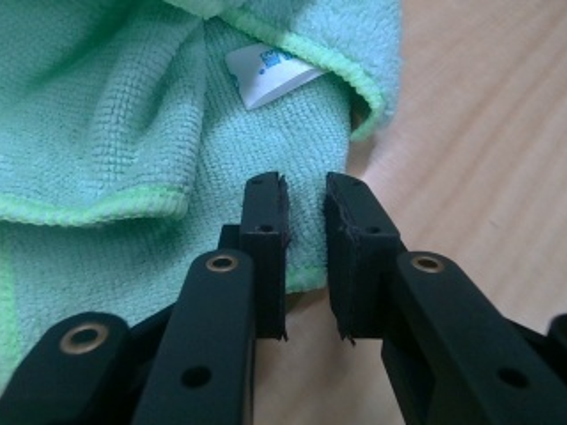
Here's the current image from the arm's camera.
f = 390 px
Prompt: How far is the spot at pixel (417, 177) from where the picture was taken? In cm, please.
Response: Measured from the camera, the spot at pixel (417, 177) is 12.7 centimeters away.

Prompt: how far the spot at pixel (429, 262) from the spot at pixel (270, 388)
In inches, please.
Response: Measured point to point, the spot at pixel (429, 262) and the spot at pixel (270, 388) are 2.0 inches apart.

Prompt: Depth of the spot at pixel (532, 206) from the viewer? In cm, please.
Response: The estimated depth of the spot at pixel (532, 206) from the camera is 12.8 centimeters.

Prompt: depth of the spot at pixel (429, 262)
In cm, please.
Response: Measured from the camera, the spot at pixel (429, 262) is 7.3 centimeters away.

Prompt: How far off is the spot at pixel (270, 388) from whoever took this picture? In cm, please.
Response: The spot at pixel (270, 388) sits 9.5 centimeters from the camera.

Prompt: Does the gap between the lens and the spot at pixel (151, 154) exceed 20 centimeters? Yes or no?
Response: No.

